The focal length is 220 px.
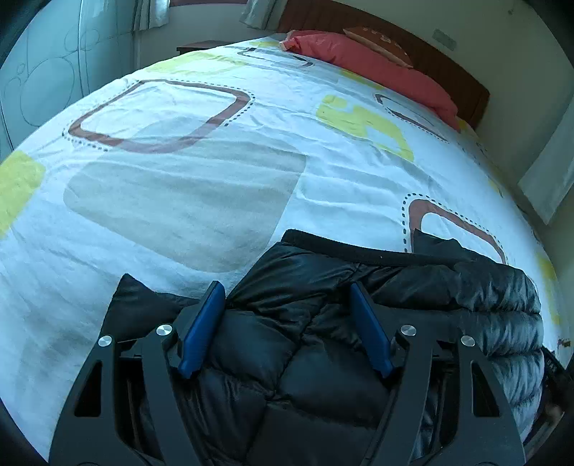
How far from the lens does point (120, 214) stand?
0.133 m

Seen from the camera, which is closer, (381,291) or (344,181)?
(381,291)

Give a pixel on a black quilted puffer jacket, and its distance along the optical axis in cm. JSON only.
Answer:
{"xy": [394, 297], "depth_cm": 13.0}

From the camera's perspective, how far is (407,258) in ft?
0.471

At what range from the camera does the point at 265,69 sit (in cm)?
42.2

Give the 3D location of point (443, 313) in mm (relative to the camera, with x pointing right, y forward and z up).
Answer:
(114, 126, -58)

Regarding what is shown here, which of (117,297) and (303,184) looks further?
(303,184)

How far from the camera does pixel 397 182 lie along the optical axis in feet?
0.825

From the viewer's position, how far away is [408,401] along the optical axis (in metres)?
0.041

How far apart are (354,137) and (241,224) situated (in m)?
0.228

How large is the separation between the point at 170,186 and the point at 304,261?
0.399 ft

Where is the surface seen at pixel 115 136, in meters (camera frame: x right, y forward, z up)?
(-0.199, 0.178, 0.112)

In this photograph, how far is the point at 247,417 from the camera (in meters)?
0.077

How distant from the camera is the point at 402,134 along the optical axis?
37.5 centimetres

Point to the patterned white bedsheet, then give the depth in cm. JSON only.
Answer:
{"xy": [215, 107], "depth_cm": 25.1}

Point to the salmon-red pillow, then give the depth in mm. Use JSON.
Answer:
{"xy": [377, 68], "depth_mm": 679}

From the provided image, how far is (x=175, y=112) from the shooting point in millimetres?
226

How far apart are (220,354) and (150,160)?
6.97 inches

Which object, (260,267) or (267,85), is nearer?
(260,267)

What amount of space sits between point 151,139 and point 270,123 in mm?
144
